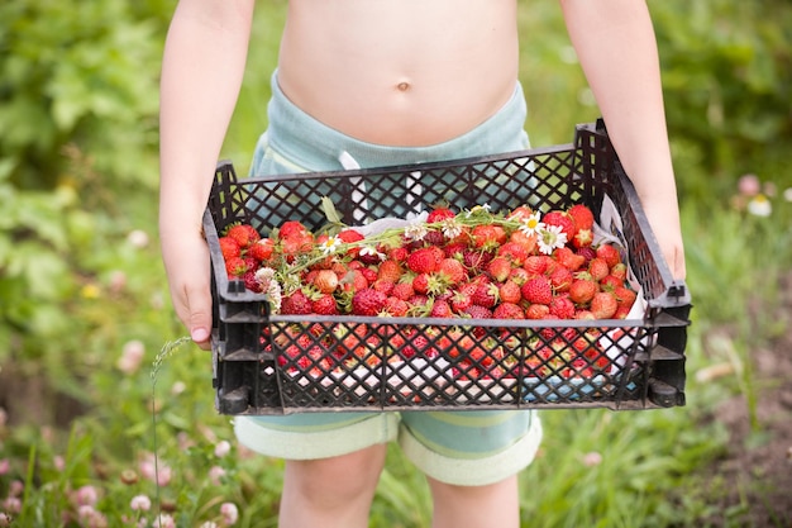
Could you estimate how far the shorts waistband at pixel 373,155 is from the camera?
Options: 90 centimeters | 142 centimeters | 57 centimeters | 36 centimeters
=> 142 centimeters
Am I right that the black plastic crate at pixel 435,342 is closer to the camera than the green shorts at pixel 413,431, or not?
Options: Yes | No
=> Yes
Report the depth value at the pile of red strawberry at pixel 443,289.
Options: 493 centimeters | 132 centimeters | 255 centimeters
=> 132 centimeters
